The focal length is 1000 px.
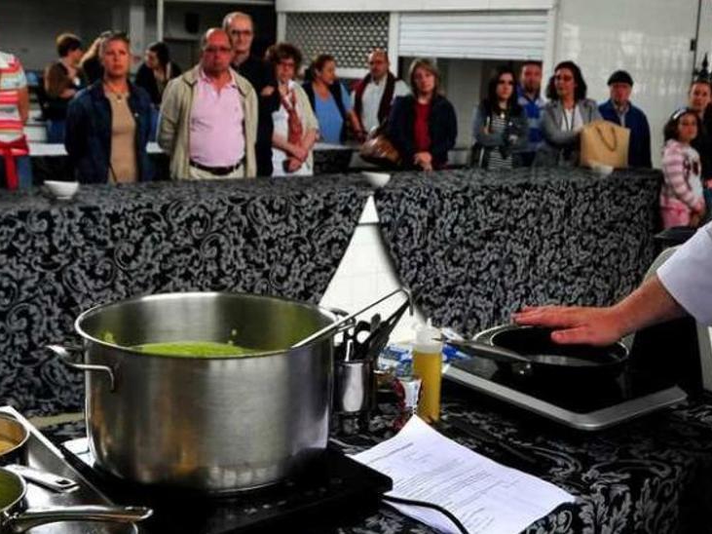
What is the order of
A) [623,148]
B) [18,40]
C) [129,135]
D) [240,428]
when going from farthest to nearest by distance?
[18,40] → [623,148] → [129,135] → [240,428]

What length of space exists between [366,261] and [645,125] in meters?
3.21

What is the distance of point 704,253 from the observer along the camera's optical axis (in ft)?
4.67

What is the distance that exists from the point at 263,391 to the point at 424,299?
9.26 ft

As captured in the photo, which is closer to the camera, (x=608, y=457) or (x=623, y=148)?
(x=608, y=457)

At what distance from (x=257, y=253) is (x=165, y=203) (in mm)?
366

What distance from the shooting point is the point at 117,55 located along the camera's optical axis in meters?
4.22

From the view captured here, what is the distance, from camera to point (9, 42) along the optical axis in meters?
10.1

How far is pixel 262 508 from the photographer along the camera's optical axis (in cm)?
104

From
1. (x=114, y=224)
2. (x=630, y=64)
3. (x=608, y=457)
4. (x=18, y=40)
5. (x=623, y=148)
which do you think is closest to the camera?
(x=608, y=457)

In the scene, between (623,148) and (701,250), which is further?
(623,148)

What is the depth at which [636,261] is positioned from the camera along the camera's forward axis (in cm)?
479

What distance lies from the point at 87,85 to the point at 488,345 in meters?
4.33

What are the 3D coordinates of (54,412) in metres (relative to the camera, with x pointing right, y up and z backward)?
(-0.90, -0.44, -3.04)

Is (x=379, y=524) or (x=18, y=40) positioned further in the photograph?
(x=18, y=40)

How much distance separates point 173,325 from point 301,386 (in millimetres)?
260

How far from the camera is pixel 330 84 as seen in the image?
6.98 m

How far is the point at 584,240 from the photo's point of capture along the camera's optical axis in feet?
14.4

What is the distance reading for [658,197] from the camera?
15.9 feet

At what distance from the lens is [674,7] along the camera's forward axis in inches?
325

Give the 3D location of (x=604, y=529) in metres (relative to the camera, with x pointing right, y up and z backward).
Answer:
(0.31, -0.32, -1.21)

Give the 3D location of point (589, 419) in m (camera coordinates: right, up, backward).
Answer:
(0.32, -0.21, -1.35)

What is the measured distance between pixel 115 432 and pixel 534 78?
572 cm
